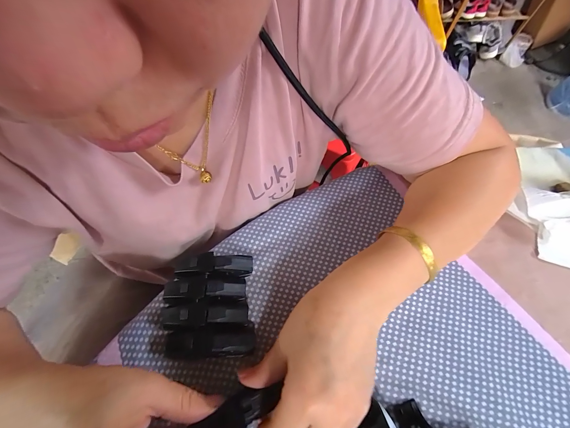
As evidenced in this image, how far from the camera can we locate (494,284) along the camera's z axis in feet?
0.797

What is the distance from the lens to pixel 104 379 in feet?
0.526

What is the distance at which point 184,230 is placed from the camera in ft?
0.836

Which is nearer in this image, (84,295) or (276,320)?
(276,320)

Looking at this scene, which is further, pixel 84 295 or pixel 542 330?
pixel 84 295

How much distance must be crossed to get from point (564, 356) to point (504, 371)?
55mm

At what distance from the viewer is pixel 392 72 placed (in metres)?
0.194

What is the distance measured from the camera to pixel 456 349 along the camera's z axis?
0.219m

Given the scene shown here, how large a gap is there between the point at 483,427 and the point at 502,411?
0.020m

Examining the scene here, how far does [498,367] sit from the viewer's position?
213 millimetres

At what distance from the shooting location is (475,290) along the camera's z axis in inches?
9.47

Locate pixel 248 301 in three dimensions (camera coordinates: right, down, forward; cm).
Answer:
(-3.4, 8.1, 23.7)

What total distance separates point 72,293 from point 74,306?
0.074 feet

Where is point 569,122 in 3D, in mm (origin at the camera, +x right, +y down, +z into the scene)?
(1783, -575, 1607)

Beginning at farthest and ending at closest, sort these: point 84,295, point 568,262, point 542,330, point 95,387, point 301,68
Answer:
point 84,295 > point 568,262 > point 542,330 > point 301,68 > point 95,387

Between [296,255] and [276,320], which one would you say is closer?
[276,320]

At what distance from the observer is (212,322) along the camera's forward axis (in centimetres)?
21.2

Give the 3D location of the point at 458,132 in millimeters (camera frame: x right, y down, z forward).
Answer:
(146, -69, 215)

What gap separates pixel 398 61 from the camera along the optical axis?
0.191 m

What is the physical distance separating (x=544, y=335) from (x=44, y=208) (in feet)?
1.399

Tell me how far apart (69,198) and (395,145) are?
0.903 ft

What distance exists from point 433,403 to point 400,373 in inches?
1.12

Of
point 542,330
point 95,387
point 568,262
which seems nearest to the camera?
point 95,387
